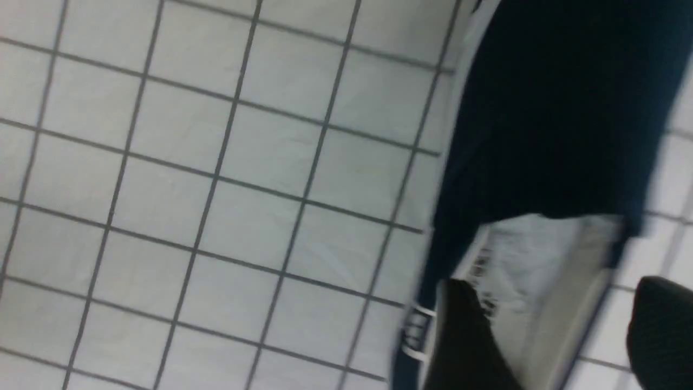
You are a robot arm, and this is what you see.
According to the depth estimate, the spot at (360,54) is 25.8 centimetres from the camera.
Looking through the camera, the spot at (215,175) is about 26.6 centimetres away.
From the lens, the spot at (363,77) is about 25.8 centimetres away.
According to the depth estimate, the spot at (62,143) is 26.8 centimetres from the camera.
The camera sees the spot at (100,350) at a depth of 27.9 centimetres.
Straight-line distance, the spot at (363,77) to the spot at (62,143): 16.7 centimetres.
